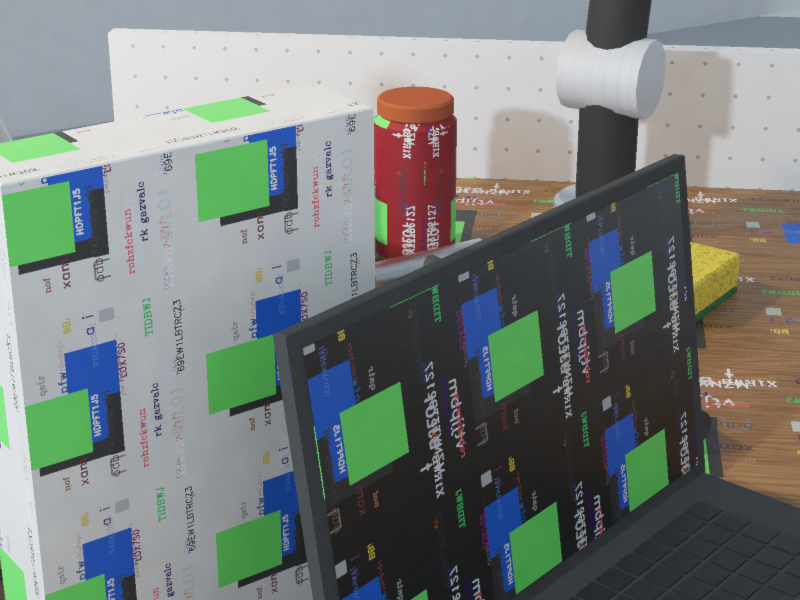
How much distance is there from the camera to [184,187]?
70.8 centimetres

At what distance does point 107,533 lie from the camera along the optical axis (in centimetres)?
74.5

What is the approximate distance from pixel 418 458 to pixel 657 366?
21.6cm

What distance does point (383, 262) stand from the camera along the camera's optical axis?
4.135 feet

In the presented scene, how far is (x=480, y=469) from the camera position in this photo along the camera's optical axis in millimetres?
804

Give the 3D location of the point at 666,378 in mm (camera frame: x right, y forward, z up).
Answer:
(159, 932, -47)

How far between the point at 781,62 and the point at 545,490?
2.409 ft

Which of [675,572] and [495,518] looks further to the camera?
[675,572]

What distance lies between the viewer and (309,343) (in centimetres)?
69.9

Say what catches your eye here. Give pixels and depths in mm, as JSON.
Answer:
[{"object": "jar", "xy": [414, 171], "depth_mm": 1281}]

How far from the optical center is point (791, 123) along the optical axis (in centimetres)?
147.1

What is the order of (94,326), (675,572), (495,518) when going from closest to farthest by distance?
1. (94,326)
2. (495,518)
3. (675,572)

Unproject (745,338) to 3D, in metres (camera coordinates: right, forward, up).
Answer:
(0.263, 1.190, -0.029)

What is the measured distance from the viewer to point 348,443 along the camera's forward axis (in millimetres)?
725

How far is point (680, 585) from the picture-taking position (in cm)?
86.3

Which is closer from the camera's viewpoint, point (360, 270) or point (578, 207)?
point (360, 270)

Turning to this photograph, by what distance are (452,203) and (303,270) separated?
1.837ft

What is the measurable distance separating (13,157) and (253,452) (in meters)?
0.194
